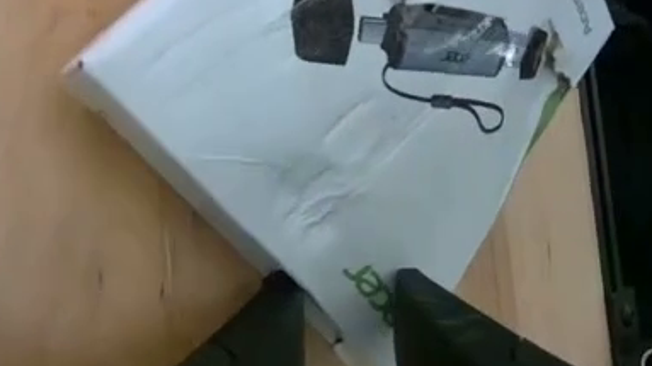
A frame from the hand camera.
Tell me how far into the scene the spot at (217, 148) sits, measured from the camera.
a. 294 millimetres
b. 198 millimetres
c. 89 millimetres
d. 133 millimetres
c
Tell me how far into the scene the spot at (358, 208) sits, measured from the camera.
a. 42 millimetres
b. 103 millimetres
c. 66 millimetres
b
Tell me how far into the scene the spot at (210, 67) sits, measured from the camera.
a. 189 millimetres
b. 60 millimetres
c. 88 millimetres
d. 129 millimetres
c
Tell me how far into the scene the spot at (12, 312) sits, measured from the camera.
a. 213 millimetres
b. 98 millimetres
b
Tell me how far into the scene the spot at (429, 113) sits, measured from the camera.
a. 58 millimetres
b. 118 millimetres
b
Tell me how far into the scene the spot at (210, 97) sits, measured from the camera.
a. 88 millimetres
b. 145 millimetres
a
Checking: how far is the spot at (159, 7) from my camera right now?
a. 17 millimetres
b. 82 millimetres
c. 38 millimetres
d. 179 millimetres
b
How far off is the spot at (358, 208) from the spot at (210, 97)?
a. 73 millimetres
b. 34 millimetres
b
